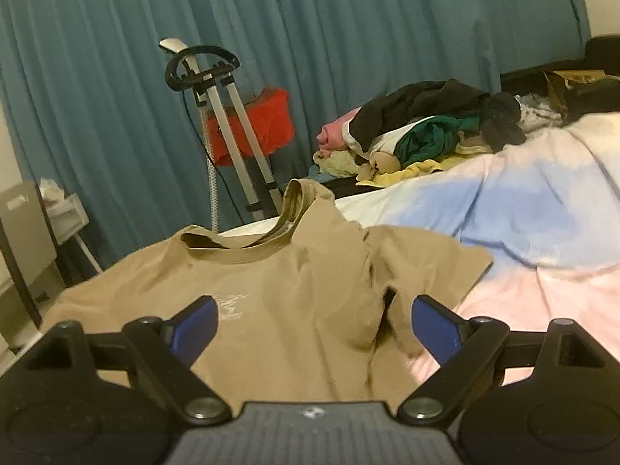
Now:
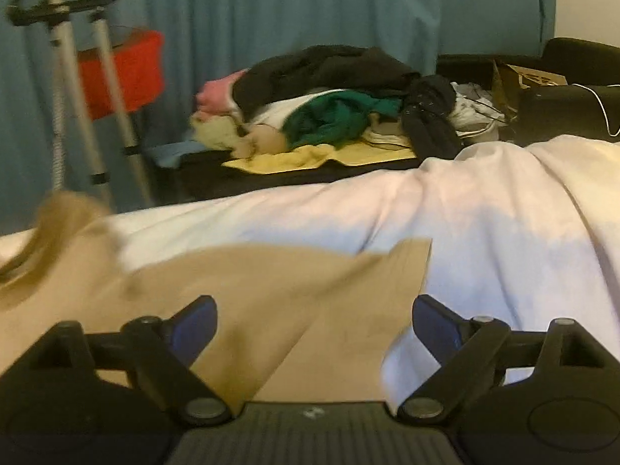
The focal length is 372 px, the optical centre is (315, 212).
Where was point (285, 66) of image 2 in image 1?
[388, 104]
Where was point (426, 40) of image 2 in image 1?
[488, 65]
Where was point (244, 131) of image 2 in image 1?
[363, 159]
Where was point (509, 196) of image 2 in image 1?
[551, 154]
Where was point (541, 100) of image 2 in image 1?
[581, 95]
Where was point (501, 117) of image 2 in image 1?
[558, 117]
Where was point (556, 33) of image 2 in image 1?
[592, 34]
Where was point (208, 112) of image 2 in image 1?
[328, 149]
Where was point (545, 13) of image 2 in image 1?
[579, 17]
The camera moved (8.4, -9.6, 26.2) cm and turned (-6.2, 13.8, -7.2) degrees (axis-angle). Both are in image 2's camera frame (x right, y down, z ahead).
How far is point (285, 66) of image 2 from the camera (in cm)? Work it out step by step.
In image 1: (388, 104)
Lens distortion: too large to triangulate
Depth ≈ 87.2 cm
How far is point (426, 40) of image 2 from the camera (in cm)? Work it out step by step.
In image 1: (488, 65)
Lens distortion: too large to triangulate
Depth ≈ 117.3 cm
